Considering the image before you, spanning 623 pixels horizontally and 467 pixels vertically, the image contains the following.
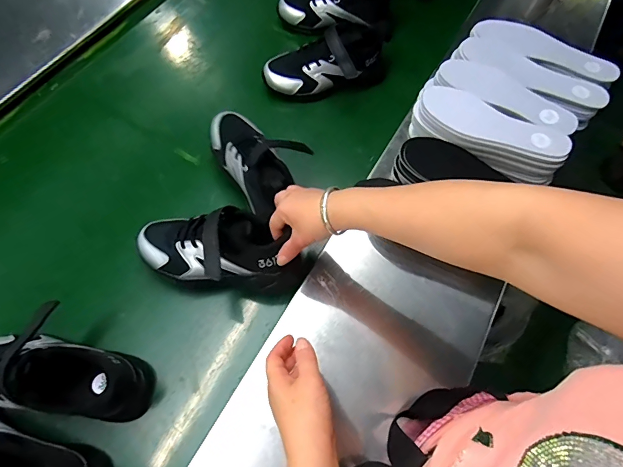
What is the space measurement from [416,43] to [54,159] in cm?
69.5

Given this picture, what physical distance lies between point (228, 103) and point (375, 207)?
1.383 ft

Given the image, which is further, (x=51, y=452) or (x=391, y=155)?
(x=391, y=155)

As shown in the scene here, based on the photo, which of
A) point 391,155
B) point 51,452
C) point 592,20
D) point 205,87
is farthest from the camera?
point 592,20

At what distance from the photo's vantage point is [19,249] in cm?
55.6

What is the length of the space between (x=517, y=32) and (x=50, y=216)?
2.689ft

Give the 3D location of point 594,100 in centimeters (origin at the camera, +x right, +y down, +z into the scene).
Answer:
(44.3, -20.8, 62.0)

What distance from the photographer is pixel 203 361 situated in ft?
1.662

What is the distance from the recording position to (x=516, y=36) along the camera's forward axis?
2.241 feet

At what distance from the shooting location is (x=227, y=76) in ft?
2.344

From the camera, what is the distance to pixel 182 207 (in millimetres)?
589

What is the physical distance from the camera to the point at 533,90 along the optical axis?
0.609 metres

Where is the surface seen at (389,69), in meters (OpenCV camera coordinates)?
(0.146, -0.307, 0.742)

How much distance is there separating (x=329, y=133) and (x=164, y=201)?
0.283m

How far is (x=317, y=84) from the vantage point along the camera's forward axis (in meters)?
0.676

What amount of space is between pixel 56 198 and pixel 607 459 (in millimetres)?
683

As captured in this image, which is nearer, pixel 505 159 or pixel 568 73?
pixel 505 159

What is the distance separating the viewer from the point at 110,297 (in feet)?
1.705

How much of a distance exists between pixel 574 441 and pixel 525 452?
30 millimetres

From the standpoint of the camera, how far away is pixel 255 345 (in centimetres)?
51.4

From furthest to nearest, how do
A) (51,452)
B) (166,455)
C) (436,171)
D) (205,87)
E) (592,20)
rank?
1. (592,20)
2. (205,87)
3. (436,171)
4. (166,455)
5. (51,452)

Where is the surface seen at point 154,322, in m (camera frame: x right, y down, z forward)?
(-0.204, 0.115, 0.515)

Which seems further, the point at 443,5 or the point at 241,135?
the point at 443,5
